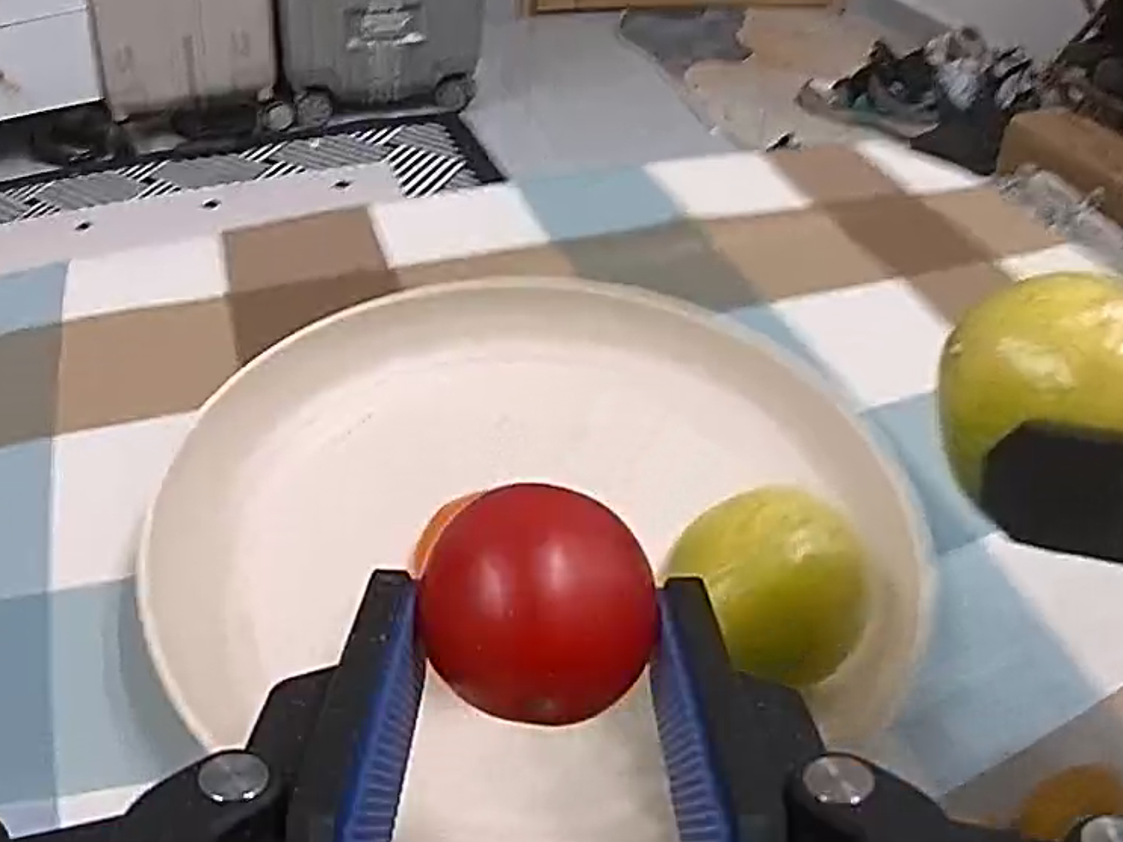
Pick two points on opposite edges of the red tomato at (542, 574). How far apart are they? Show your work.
Physical size ≈ 3.2 cm
Endpoints: (527, 721), (551, 486)
Size in the image = √((551 - 527)² + (721 - 486)²) = 236 px
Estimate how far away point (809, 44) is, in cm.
256.8
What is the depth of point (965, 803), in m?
0.234
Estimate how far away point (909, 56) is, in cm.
213.6
